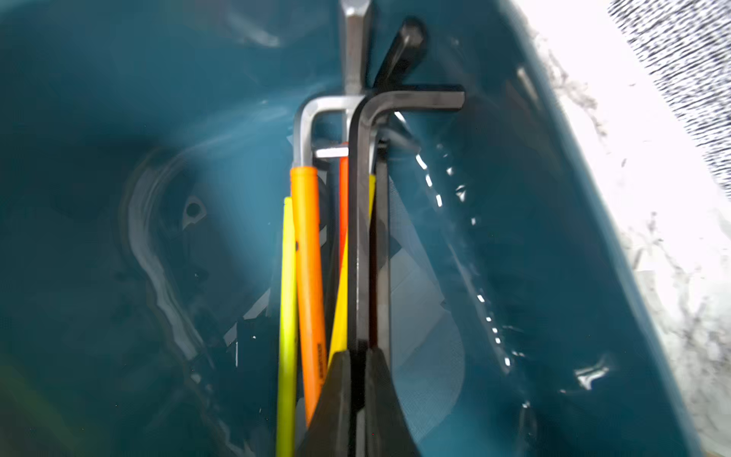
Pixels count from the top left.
How distant is the point at (358, 374) from the point at (283, 130)? Measure in cm. No need to be exact. Return JSON.
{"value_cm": 10}
How distant is the point at (207, 30) from the point at (456, 213)? Measure in cm. No need to be exact. Return JSON.
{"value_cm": 12}
How distant is the point at (445, 286) from the point at (191, 346)? Measure in cm. No need to be exact. Return JSON.
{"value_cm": 12}
what depth is the point at (358, 374) at
Measure in cm. No need to be exact. Return JSON.
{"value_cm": 8}
Find the depth of the point at (468, 359). Measure in cm. No need to be exact. Return JSON.
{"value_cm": 14}
closer to camera: the point at (207, 30) or the point at (191, 346)? Return JSON.
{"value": "point at (207, 30)"}
